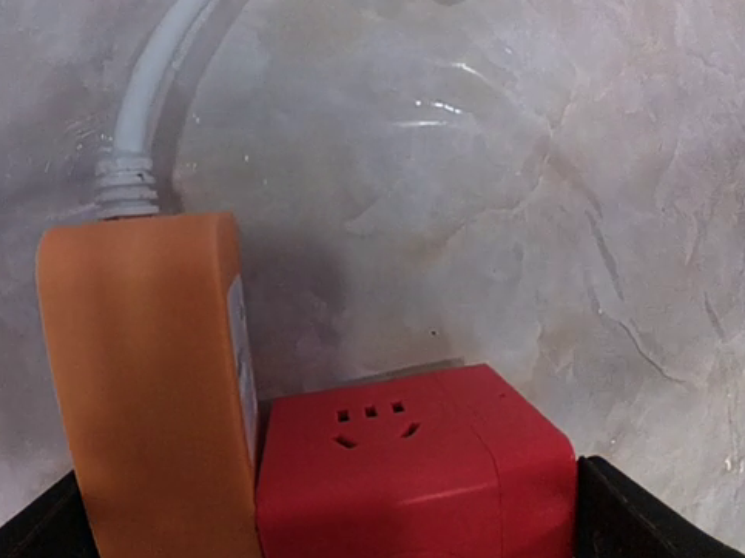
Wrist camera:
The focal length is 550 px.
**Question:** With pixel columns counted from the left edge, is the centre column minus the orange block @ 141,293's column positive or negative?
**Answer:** Positive

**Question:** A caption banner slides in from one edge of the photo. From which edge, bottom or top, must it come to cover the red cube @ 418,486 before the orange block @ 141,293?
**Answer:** Bottom

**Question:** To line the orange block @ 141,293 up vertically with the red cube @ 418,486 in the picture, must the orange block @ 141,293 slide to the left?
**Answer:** No

